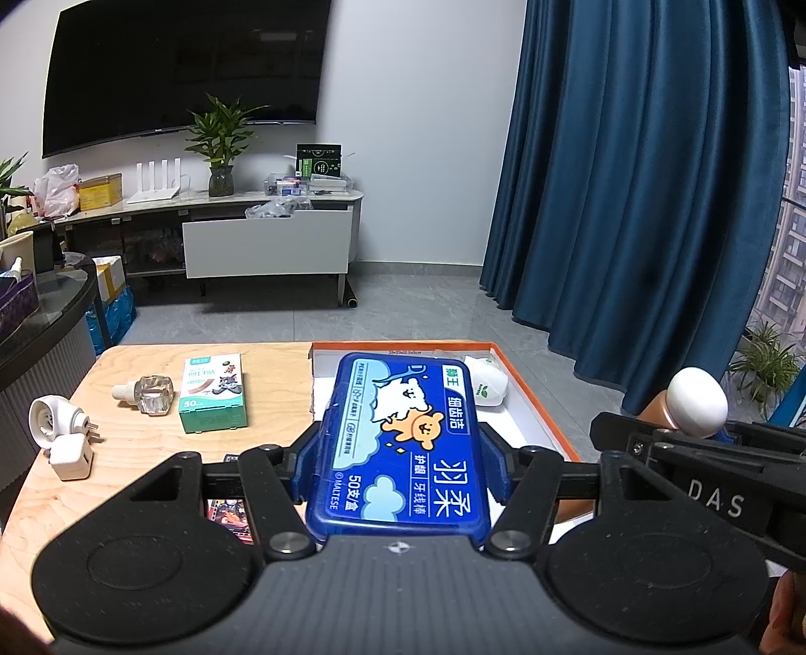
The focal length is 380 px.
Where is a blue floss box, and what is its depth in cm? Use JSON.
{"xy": [398, 456], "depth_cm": 11.8}
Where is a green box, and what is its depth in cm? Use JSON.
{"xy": [211, 399], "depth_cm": 33.9}
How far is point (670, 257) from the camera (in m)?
0.901
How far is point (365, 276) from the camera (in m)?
1.819
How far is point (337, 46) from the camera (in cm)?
124.7
